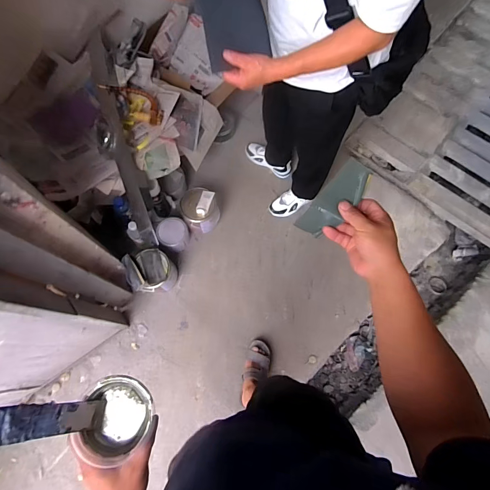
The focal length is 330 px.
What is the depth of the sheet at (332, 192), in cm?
51.4
